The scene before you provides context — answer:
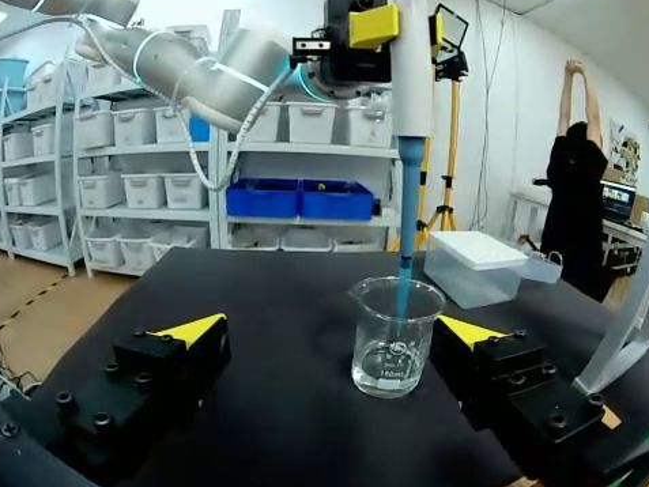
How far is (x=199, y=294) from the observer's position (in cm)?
33.7

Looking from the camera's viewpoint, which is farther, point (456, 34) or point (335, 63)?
point (456, 34)

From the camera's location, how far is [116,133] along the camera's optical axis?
4.641 feet

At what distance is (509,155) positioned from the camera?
2.173 metres

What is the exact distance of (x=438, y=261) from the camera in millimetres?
386

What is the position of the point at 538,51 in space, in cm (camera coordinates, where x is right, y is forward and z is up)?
(220.5, 181.9, 192.6)

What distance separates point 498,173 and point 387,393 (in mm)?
2647

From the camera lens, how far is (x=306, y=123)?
1.498 m

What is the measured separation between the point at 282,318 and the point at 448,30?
1.698 metres

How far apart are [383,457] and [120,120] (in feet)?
6.706

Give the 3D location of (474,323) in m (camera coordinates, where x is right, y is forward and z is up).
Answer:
(0.172, 0.293, -0.096)

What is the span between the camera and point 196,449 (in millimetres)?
139

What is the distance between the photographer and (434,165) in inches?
83.32

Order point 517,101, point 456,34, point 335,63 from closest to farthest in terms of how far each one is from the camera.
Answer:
point 335,63, point 456,34, point 517,101

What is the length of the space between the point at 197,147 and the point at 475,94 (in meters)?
2.209

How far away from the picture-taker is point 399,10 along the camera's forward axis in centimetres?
12.2

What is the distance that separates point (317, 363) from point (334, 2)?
33.0 cm

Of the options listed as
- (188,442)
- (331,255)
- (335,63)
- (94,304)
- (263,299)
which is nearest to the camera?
(188,442)

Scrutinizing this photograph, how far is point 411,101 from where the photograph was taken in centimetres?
14.6

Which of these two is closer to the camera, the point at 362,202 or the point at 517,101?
the point at 362,202

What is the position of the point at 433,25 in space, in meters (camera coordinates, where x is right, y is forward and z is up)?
(0.067, 0.130, 0.134)

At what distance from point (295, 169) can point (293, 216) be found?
2.096 feet

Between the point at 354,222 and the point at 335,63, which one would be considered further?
the point at 354,222
